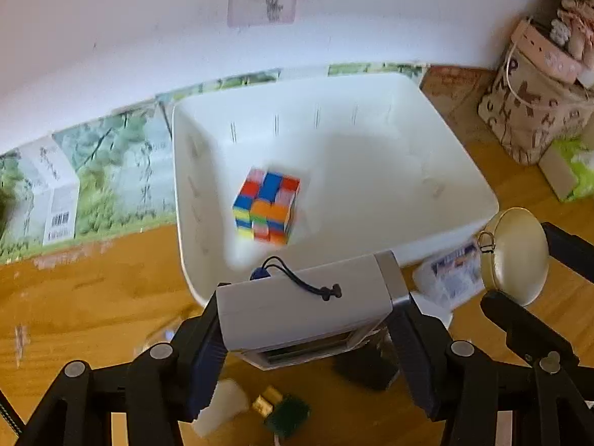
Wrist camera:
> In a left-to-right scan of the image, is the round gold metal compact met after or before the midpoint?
after
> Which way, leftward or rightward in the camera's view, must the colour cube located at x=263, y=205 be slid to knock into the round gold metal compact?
rightward
